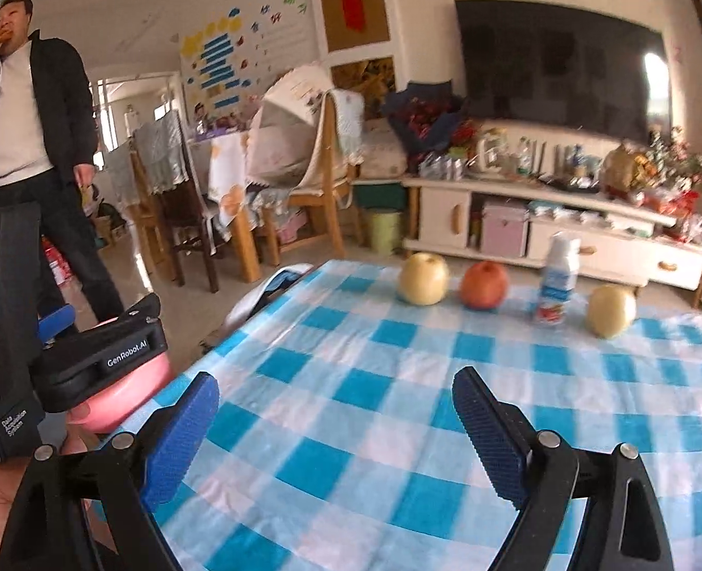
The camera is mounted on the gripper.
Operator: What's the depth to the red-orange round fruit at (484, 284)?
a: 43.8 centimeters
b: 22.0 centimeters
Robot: a
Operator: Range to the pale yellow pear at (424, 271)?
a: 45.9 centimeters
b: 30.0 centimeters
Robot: a
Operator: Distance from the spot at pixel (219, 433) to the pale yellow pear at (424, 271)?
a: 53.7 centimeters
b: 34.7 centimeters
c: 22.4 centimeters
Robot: b
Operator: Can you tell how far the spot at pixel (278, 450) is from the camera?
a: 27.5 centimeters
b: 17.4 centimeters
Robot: a
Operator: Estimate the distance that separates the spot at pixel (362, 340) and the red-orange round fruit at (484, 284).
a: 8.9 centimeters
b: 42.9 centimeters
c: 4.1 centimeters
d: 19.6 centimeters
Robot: d
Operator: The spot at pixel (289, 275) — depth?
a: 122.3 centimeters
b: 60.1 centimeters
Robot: b
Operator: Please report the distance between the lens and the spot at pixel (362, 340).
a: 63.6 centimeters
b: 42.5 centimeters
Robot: b
